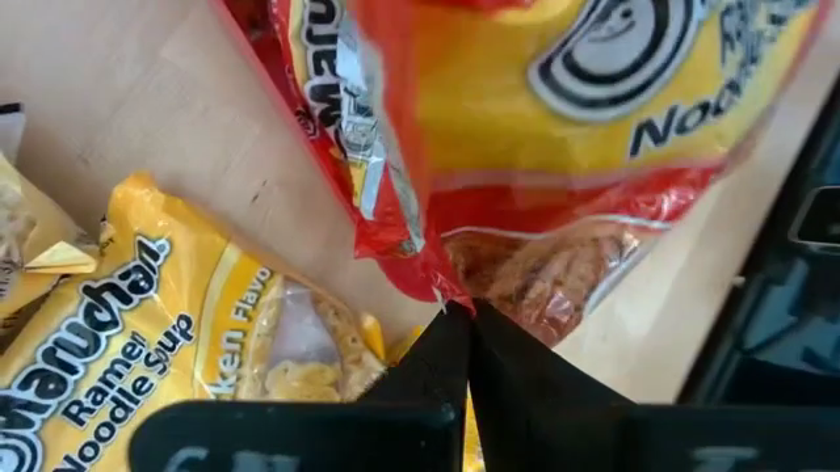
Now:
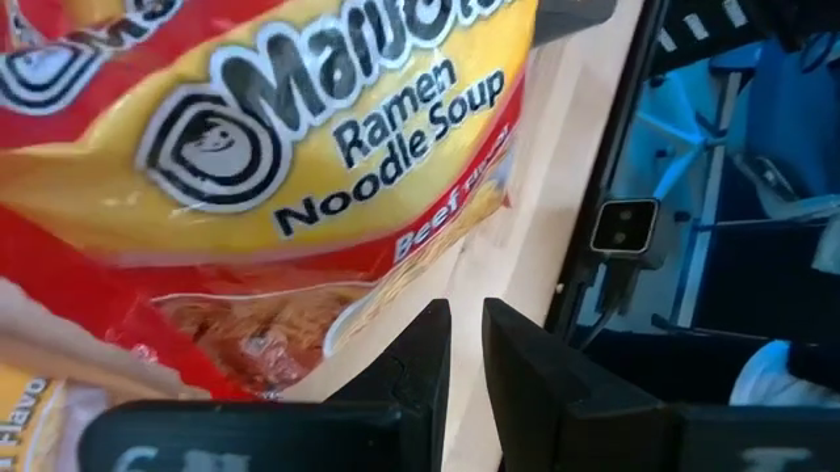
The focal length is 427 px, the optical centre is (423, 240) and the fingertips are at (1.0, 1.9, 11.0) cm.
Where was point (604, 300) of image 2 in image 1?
[802, 304]
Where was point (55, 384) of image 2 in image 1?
[277, 276]
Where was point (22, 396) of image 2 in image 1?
[254, 280]
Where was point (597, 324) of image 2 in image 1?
[788, 330]
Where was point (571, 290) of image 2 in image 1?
[755, 286]
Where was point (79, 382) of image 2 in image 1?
[293, 280]
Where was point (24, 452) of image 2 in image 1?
[252, 329]
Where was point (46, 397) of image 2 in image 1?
[270, 286]
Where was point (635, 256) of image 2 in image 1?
out of view
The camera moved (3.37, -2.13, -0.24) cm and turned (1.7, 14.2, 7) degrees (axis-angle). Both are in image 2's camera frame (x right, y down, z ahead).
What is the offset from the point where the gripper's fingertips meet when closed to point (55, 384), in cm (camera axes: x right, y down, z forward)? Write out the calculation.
Same point in image 1: (277, 276)
Lens distortion: small
Without the rotation = (277, 276) rotated by (-1.7, -14.2, -7) degrees = (152, 321)
Disparity in x = 152 - 55 = 97 px
Pixels from centre = 152 - 423 = -271 px
Depth = (focal length × move right - pixels from centre × move ahead) / disparity = (427 × 3.37 - (-271) × (-0.24)) / 97 = (1438.99 - 65.04) / 97 = 1373.95 / 97 = 14.2 cm
Right of the camera ≈ -12.4 cm
Down from the camera ≈ 4.9 cm
Offset = (right, down, depth) - fingertips = (-12.4, 4.9, 14.2) - (1.0, 1.9, 11.0) = (-13.4, 3.0, 3.2) cm
Would the fingertips close on that exact spot? no
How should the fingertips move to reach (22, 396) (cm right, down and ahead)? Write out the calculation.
Same point in image 1: (254, 280)
Lens distortion: small
Without the rotation = (254, 280) rotated by (-1.7, -14.2, -7) degrees = (123, 330)
Disparity in x = 123 - 22 = 101 px
Pixels from centre = 123 - 423 = -300 px
Depth = (focal length × move right - pixels from centre × move ahead) / disparity = (427 × 3.37 - (-300) × (-0.24)) / 101 = (1438.99 - 72) / 101 = 1366.99 / 101 = 13.5 cm
Right of the camera = (x - centre x) × depth / focal length = (22 - 423) × 13.5 / 427 = -12.7 cm
Down from the camera = (y - centre y) × depth / focal length = (396 - 240) × 13.5 / 427 = 4.9 cm
Offset = (right, down, depth) - fingertips = (-12.7, 4.9, 13.5) - (1.0, 1.9, 11.0) = (-13.7, 3.0, 2.5) cm
Would the fingertips close on that exact spot? no
